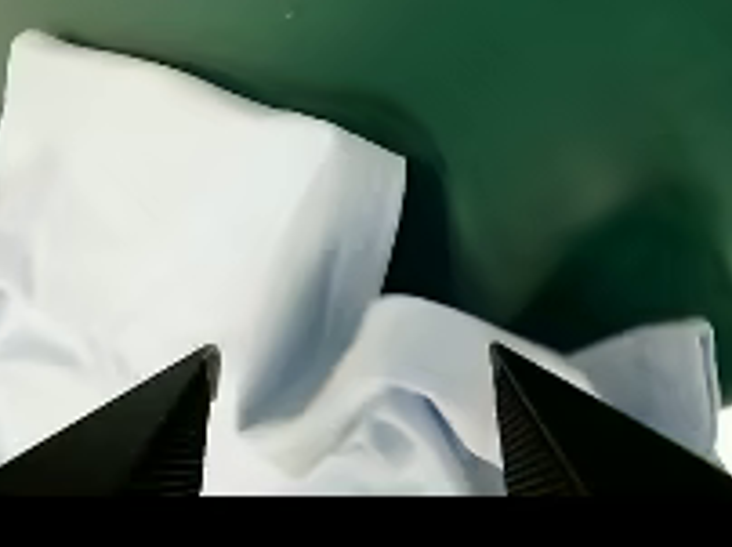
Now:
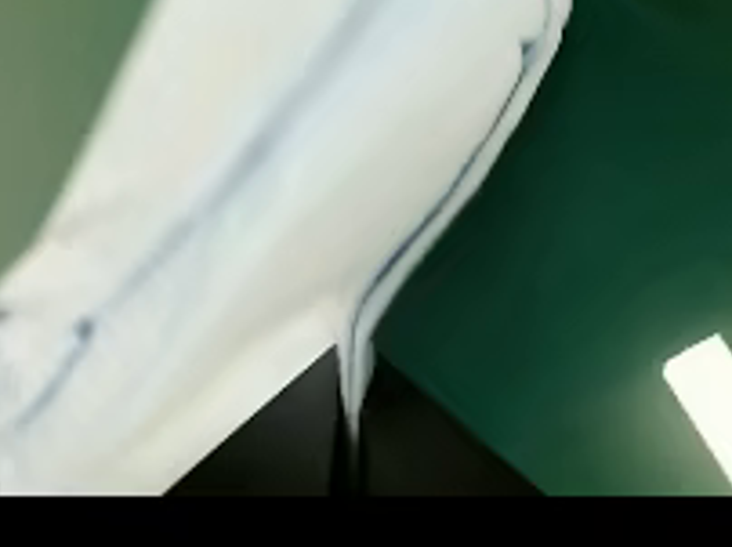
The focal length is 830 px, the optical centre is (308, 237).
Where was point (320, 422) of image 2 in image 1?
on the gripper
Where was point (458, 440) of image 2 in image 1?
on the gripper
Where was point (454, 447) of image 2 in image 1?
on the gripper
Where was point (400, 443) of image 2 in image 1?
on the gripper
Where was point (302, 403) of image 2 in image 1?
on the gripper
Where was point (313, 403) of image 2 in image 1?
on the gripper
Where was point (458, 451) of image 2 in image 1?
on the gripper
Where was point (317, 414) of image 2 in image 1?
on the gripper
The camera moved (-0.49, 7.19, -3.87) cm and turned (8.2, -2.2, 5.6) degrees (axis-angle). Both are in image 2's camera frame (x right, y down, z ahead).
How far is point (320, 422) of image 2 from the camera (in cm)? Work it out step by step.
In image 1: it moves with the camera, so can't triangulate
Depth ~ 12.8 cm
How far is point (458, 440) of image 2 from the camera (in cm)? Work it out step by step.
In image 1: it moves with the camera, so can't triangulate
Depth ~ 12.1 cm
